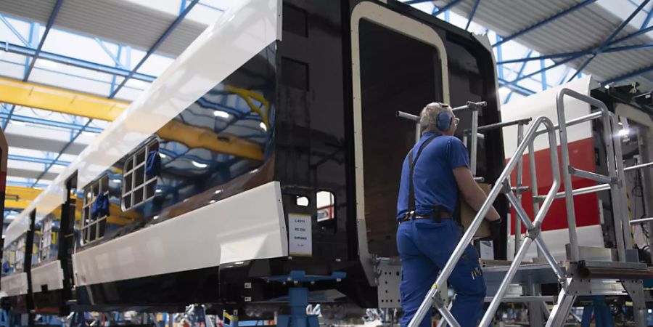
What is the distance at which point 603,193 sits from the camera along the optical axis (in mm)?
6520

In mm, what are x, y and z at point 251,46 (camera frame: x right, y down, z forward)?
(-553, -862, 4312)

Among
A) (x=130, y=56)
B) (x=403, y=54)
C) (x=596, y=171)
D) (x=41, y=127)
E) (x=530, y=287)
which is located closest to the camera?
(x=530, y=287)

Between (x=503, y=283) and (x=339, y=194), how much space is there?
1.34 metres

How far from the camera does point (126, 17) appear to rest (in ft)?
42.2

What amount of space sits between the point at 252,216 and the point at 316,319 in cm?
84

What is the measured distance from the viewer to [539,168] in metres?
7.34

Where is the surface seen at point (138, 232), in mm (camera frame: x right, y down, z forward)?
(-1997, 735, 6215)

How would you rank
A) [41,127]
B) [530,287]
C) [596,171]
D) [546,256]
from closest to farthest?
1. [546,256]
2. [530,287]
3. [596,171]
4. [41,127]

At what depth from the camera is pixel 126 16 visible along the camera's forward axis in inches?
505

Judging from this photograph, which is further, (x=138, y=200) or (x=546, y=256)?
(x=138, y=200)

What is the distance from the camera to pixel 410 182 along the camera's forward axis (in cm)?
382

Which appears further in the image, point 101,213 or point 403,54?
point 101,213

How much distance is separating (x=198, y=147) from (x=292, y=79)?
54.7 inches

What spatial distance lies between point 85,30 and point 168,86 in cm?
850

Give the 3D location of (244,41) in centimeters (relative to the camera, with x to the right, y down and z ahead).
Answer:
(-62, -93, 443)

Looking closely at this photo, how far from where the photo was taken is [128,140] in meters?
6.98

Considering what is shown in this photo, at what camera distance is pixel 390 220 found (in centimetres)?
577

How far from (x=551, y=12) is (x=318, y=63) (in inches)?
460

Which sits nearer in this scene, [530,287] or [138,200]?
[530,287]

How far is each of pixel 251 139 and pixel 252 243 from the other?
748 mm

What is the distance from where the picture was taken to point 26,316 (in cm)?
1485

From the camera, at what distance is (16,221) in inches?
603
